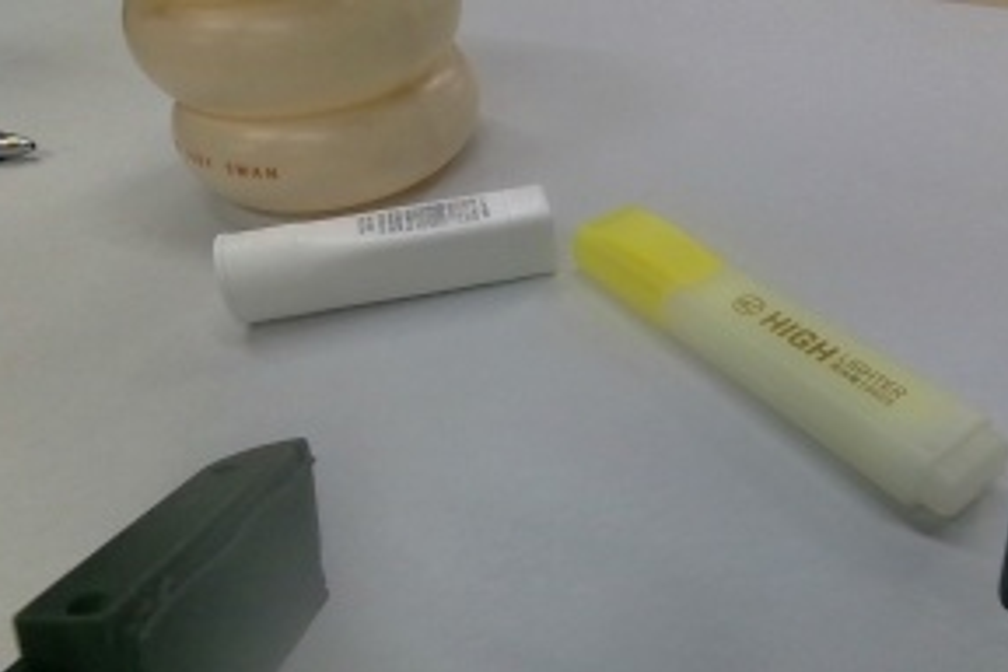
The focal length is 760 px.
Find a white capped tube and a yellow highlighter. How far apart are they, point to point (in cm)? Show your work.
White capped tube: at (383, 250), depth ≈ 19.7 cm
Yellow highlighter: at (803, 358), depth ≈ 16.4 cm
Difference across the image ≈ 10.4 cm
Depth difference = 19.7 - 16.4 = 3.3 cm
Total distance = sqrt(difference across the image^2 + depth difference^2) = sqrt(10.4^2 + 3.3^2) = 10.9 cm
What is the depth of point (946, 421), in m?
0.146
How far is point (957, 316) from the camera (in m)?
0.191
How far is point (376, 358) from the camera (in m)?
0.195
